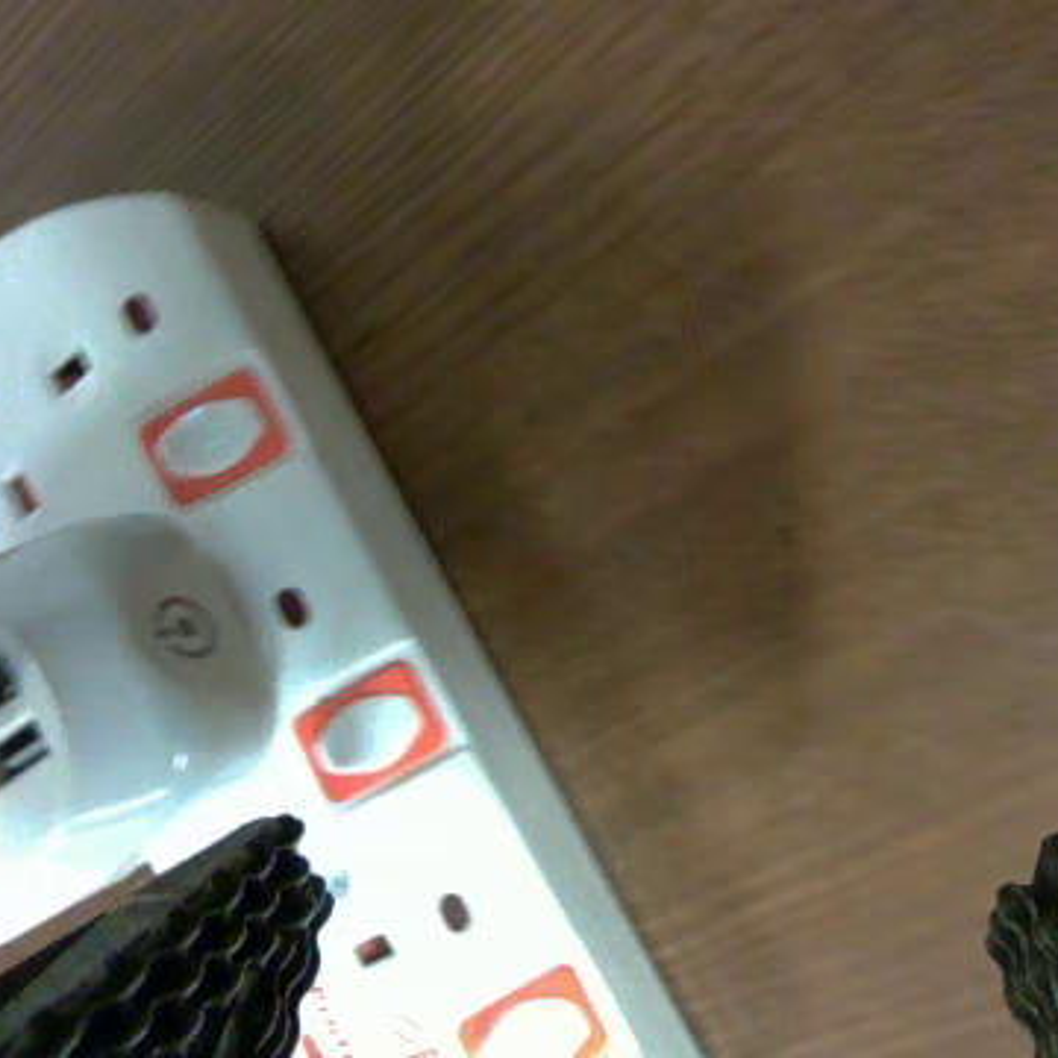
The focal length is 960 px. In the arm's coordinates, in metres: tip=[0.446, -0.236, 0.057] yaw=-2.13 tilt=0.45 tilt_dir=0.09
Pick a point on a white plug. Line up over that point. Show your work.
White plug: pixel (66, 706)
Going straight down, the gripper lands at: (785, 710)
Error right in the image: about -0.084 m
Error up in the image: about 0.010 m
Image right, in the arm's axes = (cos(yaw), sin(yaw)) = (cos(-2.13), sin(-2.13)) = (-0.531, -0.848)
Image up, in the arm's axes = (-sin(yaw), cos(yaw)) = (0.848, -0.531)
Move = error right * image right + error up * image up = -0.084 * (-0.531, -0.848) + 0.010 * (0.848, -0.531) = (0.053, 0.066) m
New position = tip + move = (0.446, -0.236) + (0.053, 0.066) = (0.499, -0.170) m
Distance to move = sqrt(0.053^2 + 0.066^2) = 0.085 m
Lined up before the move (within 0.02 m)? 0.085 >= 0.02, so no
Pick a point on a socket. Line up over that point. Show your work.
Socket: pixel (377, 636)
Going straight down, the gripper lands at: (785, 710)
Error right in the image: about -0.061 m
Error up in the image: about 0.013 m
Image right, in the arm's axes = (cos(yaw), sin(yaw)) = (cos(-2.13), sin(-2.13)) = (-0.531, -0.848)
Image up, in the arm's axes = (-sin(yaw), cos(yaw)) = (0.848, -0.531)
Move = error right * image right + error up * image up = -0.061 * (-0.531, -0.848) + 0.013 * (0.848, -0.531) = (0.043, 0.045) m
New position = tip + move = (0.446, -0.236) + (0.043, 0.045) = (0.489, -0.191) m
Distance to move = sqrt(0.043^2 + 0.045^2) = 0.062 m
Lined up before the move (within 0.02 m)? 0.062 >= 0.02, so no
